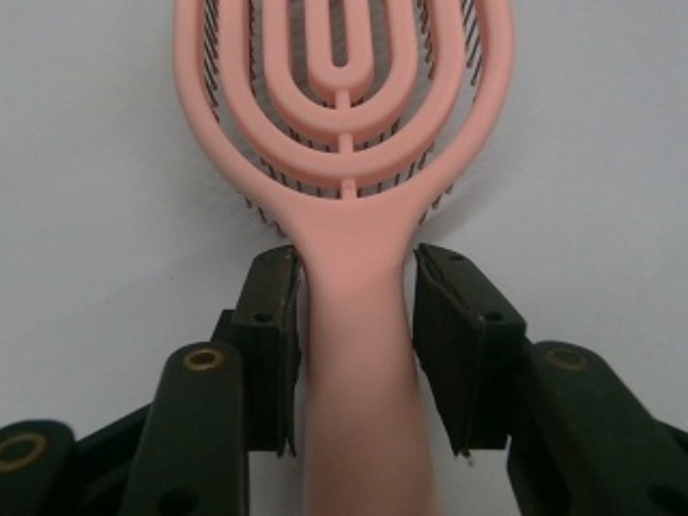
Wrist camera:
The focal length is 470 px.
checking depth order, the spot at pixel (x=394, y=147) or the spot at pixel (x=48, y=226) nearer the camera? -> The spot at pixel (x=394, y=147)
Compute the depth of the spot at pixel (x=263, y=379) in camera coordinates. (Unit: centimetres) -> 7.0 centimetres
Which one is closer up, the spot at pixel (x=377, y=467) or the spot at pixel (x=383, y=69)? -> The spot at pixel (x=377, y=467)
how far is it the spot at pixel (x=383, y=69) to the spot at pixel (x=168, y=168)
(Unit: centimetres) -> 6.5 centimetres
